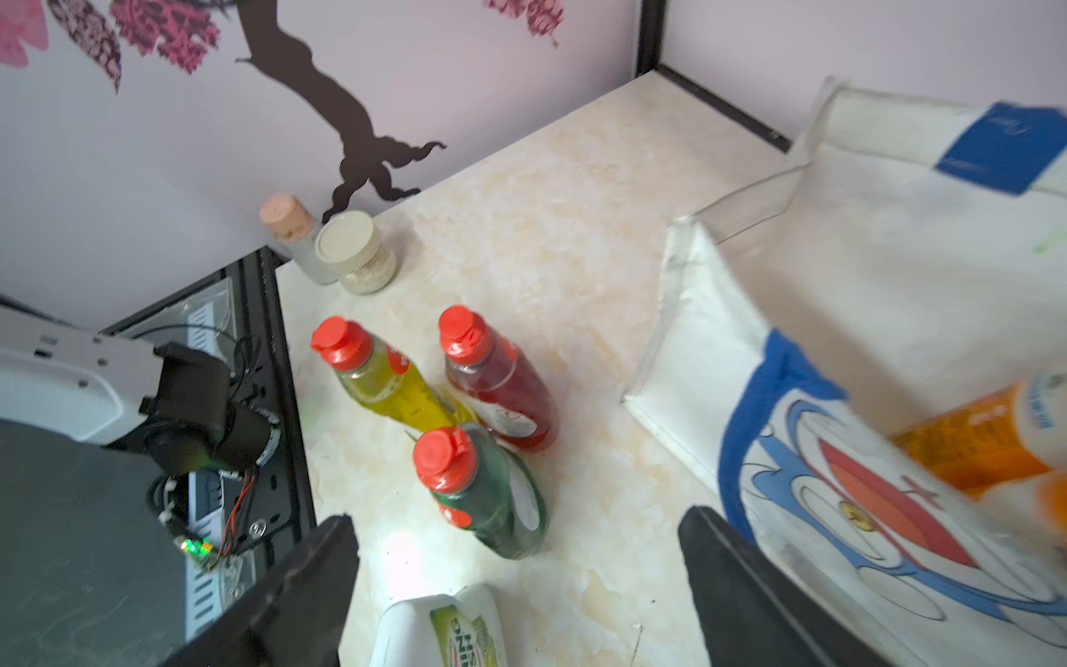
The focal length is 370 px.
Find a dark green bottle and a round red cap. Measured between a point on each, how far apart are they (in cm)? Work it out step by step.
Dark green bottle: pixel (475, 478), depth: about 20.0 cm
Round red cap: pixel (464, 332), depth: about 21.3 cm
Difference across the image: about 7.3 cm
Depth difference = 21.3 - 20.0 = 1.3 cm
Distance = sqrt(difference across the image^2 + depth difference^2) = sqrt(7.3^2 + 1.3^2) = 7.4 cm
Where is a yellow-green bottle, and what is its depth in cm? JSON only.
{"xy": [379, 378], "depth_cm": 25.4}
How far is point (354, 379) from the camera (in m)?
0.248
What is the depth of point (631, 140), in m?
0.579
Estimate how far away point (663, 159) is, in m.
0.548
